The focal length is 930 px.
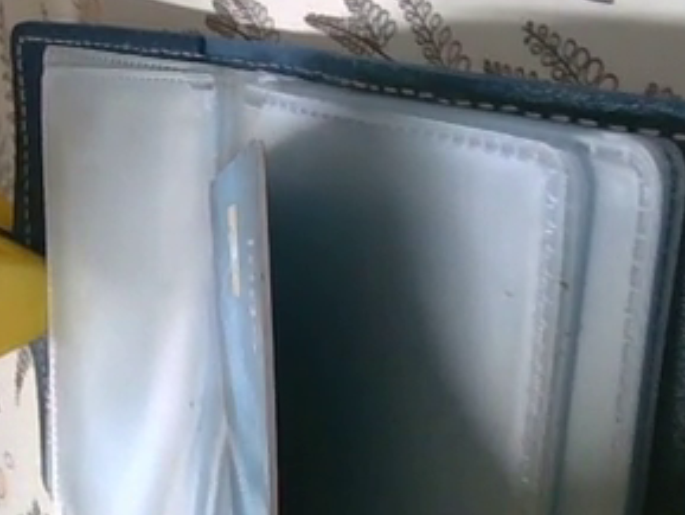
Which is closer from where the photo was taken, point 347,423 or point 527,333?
point 527,333

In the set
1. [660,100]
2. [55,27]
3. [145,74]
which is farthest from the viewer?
[55,27]

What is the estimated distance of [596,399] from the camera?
85 mm

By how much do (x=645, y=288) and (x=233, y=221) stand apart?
0.157 feet

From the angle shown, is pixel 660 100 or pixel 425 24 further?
pixel 425 24

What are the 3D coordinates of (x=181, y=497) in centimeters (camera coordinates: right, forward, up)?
(-2.6, 14.6, -3.8)

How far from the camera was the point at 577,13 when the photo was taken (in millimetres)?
93

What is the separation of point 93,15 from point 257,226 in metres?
0.100

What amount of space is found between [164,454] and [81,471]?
0.105 ft

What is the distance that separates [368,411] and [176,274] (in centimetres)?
4.8

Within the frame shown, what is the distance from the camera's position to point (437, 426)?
0.100 meters

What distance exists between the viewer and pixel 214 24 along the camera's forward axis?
0.479ft

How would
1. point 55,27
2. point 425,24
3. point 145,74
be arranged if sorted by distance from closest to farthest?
1. point 425,24
2. point 145,74
3. point 55,27

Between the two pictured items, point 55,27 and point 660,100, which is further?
point 55,27

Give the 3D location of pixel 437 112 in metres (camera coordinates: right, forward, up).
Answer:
(0.010, 0.097, 0.015)

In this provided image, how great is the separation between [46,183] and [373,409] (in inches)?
3.72

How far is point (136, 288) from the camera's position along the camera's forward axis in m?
0.152

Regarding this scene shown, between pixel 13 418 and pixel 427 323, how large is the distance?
178 mm

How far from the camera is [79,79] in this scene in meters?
0.161

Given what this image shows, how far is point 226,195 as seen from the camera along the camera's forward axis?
11.2 cm

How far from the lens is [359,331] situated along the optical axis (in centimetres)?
10.9

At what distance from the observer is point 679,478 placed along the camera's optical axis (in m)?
0.081

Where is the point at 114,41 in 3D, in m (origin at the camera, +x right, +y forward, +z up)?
(-0.039, 0.154, 0.036)
